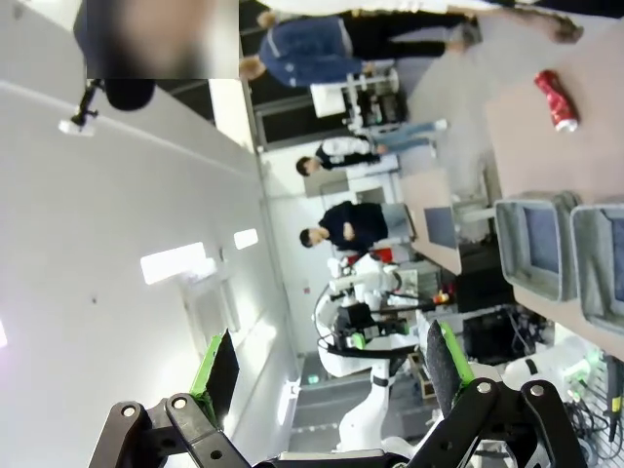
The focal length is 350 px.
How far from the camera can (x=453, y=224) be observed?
1.859m

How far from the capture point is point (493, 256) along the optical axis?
211.2 cm

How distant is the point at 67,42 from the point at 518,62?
2818mm

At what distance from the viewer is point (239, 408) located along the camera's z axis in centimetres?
310.3

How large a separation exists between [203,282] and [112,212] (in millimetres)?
1255

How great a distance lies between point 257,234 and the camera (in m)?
5.374

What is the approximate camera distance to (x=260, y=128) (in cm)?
646.1

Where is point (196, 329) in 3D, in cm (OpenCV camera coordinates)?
(-89.6, 67.6, 268.9)

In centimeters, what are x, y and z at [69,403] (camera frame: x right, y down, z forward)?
(-105.7, 70.2, 121.0)

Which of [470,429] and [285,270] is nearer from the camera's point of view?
[470,429]

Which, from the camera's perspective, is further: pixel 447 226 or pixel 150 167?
pixel 150 167

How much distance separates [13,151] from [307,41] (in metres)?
2.028

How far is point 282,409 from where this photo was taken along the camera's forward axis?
4.432 metres

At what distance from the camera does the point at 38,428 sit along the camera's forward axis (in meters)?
0.978

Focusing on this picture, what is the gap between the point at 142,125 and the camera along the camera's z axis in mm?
2452

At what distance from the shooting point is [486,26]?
2.091 meters

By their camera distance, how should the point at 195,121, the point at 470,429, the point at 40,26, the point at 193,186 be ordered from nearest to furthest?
the point at 470,429
the point at 40,26
the point at 193,186
the point at 195,121

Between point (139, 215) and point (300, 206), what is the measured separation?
4375mm

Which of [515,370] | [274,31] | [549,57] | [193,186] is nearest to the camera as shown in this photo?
[515,370]

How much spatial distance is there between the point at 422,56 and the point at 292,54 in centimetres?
109.2

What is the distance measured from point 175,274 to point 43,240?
1.309 m

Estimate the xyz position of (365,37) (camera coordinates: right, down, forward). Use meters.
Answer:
(0.409, -1.524, 2.331)

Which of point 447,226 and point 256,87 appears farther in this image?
point 256,87
